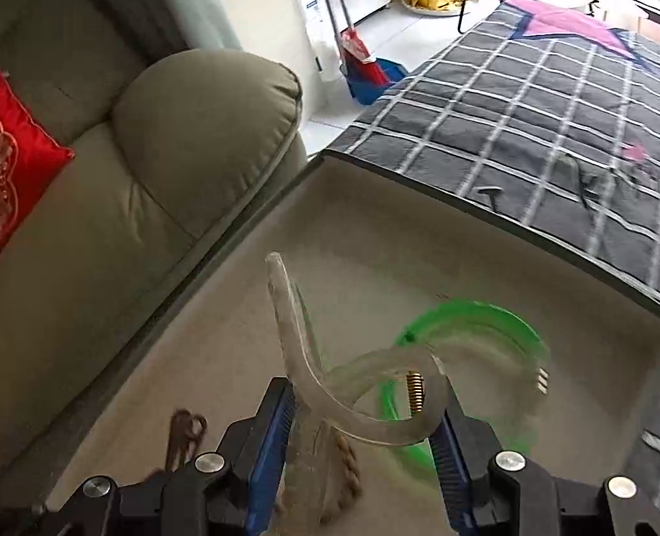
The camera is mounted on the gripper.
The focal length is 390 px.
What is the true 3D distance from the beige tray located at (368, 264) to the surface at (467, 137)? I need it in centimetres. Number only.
12.3
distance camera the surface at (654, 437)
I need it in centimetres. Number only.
12.4
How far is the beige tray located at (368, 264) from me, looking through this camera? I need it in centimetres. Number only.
21.0
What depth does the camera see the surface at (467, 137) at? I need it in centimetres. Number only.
25.0
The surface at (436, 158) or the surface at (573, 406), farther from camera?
surface at (436, 158)
